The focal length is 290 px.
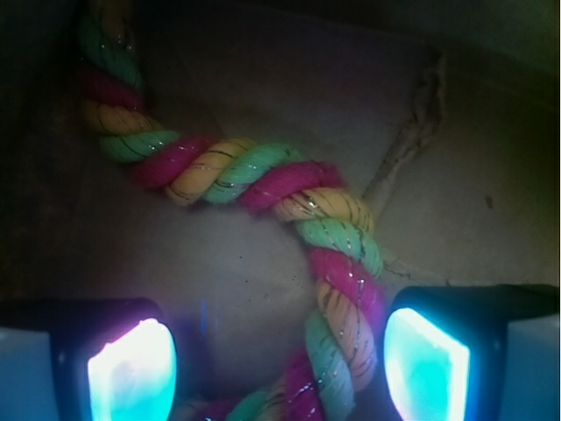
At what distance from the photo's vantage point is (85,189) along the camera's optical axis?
9.8cm

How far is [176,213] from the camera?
0.321 ft

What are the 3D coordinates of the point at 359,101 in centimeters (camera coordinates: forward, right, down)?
(9.5, 3.1, -3.8)

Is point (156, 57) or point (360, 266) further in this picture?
point (156, 57)

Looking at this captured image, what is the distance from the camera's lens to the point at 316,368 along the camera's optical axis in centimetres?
7.0

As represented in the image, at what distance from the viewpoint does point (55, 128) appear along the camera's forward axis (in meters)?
0.09

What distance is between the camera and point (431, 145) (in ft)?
0.31

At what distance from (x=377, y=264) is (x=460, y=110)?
0.06 metres

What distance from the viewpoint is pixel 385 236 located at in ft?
0.30

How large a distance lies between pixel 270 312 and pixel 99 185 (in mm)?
73

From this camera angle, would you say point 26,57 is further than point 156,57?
No

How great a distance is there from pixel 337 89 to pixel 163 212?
0.07 metres

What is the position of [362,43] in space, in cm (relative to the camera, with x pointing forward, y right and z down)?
(9.6, 3.3, -5.9)

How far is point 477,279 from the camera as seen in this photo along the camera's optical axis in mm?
88

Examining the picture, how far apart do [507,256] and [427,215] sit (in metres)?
0.03

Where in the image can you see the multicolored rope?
(338, 264)

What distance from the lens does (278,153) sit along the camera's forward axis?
83 millimetres
